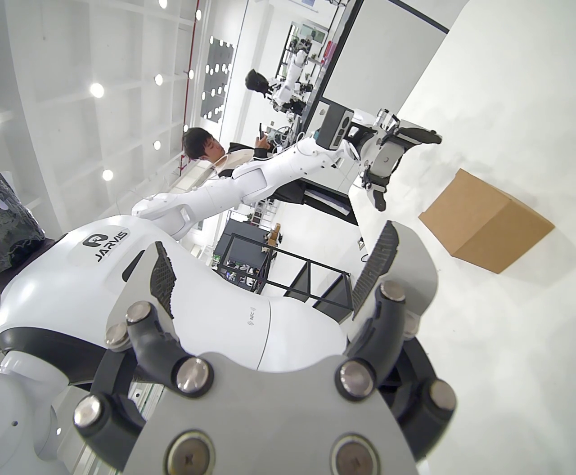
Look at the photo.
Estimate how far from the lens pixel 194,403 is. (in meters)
0.052
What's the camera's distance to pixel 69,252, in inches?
12.7
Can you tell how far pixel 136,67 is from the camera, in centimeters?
428.3
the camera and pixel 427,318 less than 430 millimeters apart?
yes
